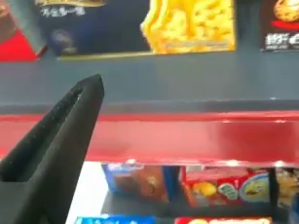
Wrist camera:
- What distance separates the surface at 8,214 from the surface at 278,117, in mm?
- About 178 millimetres.
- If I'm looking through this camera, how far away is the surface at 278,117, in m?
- About 0.207 metres.
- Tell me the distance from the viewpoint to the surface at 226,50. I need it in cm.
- About 25.5 centimetres.
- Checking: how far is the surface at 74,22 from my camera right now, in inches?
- About 10.7 inches.
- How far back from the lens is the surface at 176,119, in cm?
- About 22.9 centimetres.
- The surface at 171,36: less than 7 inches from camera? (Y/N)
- N.
